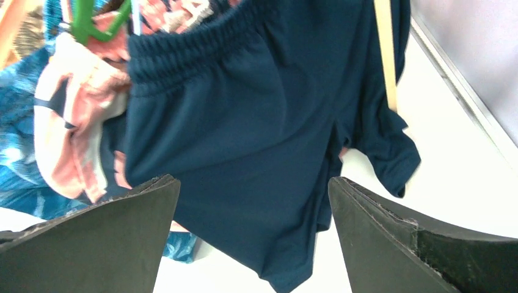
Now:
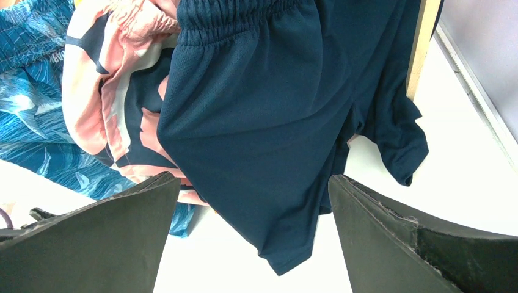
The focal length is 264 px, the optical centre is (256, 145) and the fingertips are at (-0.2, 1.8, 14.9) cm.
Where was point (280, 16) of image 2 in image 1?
[229, 57]
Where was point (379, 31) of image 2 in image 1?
[344, 52]
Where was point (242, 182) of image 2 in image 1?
[225, 210]
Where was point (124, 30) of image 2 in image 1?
[86, 88]
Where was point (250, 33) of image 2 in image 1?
[200, 77]
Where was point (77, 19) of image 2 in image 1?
[43, 84]
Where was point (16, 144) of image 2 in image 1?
[10, 192]
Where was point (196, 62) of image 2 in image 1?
[150, 110]
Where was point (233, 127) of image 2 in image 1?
[201, 161]
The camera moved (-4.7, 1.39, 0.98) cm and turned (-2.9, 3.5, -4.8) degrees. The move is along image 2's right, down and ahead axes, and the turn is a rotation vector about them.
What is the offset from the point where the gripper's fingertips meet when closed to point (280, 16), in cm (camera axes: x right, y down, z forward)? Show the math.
Same point in image 1: (229, 57)
Lens distortion: small
With the camera's turn undone = (229, 57) rotated by (2.9, -3.5, 4.8) degrees = (220, 38)
Disparity in x = 220 - 280 = -60 px
Pixels from centre = 220 - 256 = -36 px
Depth = (focal length × move right - pixels from centre × move ahead) / disparity = (264 × (-4.7) - (-36) × 0.98) / (-60) = (-1240.8 - (-35.28)) / (-60) = -1205.52 / (-60) = 20.1 cm
Right of the camera = (x - centre x) × depth / focal length = (280 - 256) × 20.1 / 264 = 1.8 cm
Down from the camera = (y - centre y) × depth / focal length = (16 - 145) × 20.1 / 264 = -9.8 cm
Offset = (right, down, depth) - fingertips = (1.8, -9.8, 20.1) - (-0.2, 1.8, 14.9) = (2.0, -11.6, 5.2) cm
Between the fingers? no
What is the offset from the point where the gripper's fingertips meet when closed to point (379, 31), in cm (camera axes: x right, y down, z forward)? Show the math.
Same point in image 1: (344, 52)
Lens distortion: small
With the camera's turn undone = (344, 52) rotated by (2.9, -3.5, 4.8) degrees = (336, 46)
Disparity in x = 336 - 379 = -43 px
Pixels from centre = 336 - 256 = 80 px
Depth = (focal length × move right - pixels from centre × move ahead) / disparity = (264 × (-4.7) - 80 × 0.98) / (-43) = (-1240.8 - 78.4) / (-43) = -1319.2 / (-43) = 30.7 cm
Right of the camera = (x - centre x) × depth / focal length = (379 - 256) × 30.7 / 264 = 14.3 cm
Down from the camera = (y - centre y) × depth / focal length = (31 - 145) × 30.7 / 264 = -13.3 cm
Offset = (right, down, depth) - fingertips = (14.3, -13.3, 30.7) - (-0.2, 1.8, 14.9) = (14.5, -15.1, 15.8) cm
Between the fingers? no
